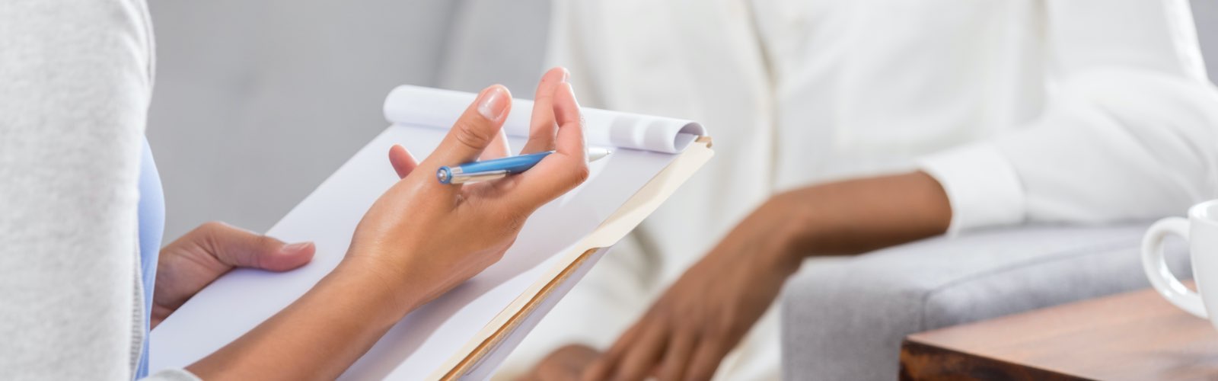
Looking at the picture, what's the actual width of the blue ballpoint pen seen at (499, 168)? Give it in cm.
Somewhere near 1.0 cm.
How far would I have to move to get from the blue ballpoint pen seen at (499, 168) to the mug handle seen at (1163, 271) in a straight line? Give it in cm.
approx 48.7 cm
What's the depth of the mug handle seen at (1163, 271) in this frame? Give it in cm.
About 104.2 cm from the camera.
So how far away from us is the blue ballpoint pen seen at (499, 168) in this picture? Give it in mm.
That's 883 mm.
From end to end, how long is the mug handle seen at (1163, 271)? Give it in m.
close to 0.067 m
